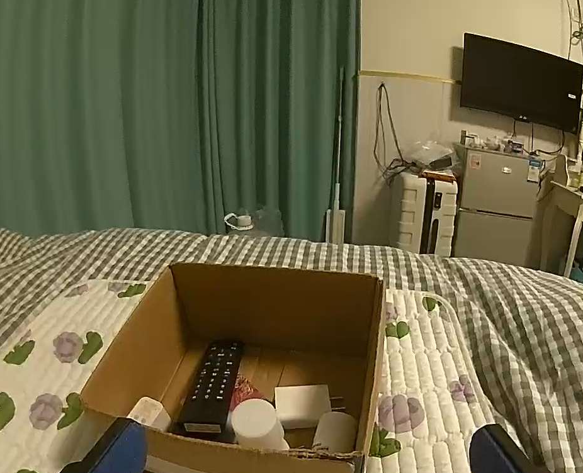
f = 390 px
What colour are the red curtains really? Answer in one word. Green
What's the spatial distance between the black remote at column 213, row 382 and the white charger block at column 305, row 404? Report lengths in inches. 3.4
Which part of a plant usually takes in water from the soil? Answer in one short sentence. The roots usually take in water from the soil.
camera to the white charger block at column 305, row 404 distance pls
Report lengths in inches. 13.0
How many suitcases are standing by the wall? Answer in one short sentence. There is one suitcase by the wall.
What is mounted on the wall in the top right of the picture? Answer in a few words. A flat-screen television
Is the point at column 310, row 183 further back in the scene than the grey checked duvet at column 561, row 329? Yes
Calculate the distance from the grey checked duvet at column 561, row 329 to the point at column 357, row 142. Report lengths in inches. 75.8
